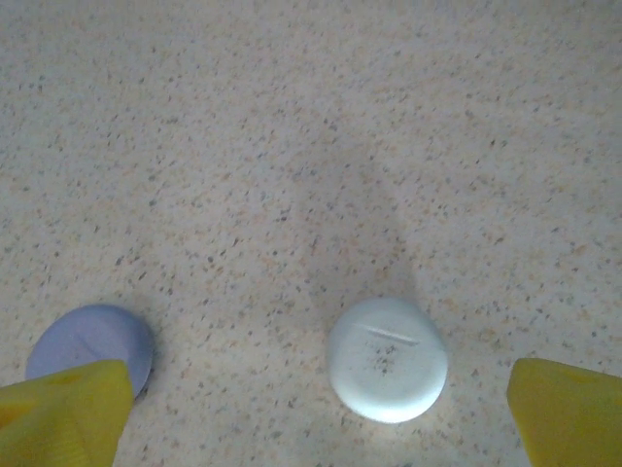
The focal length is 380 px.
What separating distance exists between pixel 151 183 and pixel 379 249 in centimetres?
13.4

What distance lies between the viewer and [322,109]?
240 millimetres

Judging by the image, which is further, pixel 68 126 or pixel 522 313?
pixel 68 126

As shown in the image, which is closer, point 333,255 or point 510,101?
point 333,255

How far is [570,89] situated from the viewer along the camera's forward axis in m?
0.241

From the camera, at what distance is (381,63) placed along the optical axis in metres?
0.257

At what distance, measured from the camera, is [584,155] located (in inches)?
8.51

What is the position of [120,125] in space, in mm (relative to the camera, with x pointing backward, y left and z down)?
(-240, 122, -71)

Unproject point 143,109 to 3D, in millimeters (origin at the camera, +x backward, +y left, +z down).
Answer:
(-245, 110, -83)

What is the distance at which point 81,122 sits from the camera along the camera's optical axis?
0.242 metres

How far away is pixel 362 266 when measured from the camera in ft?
0.621

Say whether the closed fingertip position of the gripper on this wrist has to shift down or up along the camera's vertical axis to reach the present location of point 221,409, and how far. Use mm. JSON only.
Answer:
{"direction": "down", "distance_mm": 38}

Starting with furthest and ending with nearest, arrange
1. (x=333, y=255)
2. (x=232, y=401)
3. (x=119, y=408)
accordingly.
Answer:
(x=333, y=255) > (x=232, y=401) > (x=119, y=408)

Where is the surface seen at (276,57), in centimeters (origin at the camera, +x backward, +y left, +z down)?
(-26.4, 2.5, -12.5)

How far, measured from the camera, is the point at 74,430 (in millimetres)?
74

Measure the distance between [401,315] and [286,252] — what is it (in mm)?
67

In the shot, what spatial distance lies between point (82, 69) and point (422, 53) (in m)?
0.238

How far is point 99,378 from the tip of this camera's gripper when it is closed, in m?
0.049

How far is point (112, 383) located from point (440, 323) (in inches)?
5.41

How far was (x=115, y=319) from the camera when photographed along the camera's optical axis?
0.544 ft

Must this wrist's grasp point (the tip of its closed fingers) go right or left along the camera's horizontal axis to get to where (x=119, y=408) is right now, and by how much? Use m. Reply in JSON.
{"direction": "left", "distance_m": 0.047}

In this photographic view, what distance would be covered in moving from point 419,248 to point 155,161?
15.9 cm

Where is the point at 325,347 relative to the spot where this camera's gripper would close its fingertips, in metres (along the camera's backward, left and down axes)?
(-0.079, -0.004, 0.015)

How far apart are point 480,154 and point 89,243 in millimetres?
222

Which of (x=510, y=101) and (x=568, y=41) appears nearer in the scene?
(x=510, y=101)

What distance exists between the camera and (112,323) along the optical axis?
0.165 metres

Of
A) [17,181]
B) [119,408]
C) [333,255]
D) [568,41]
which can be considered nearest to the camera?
[119,408]
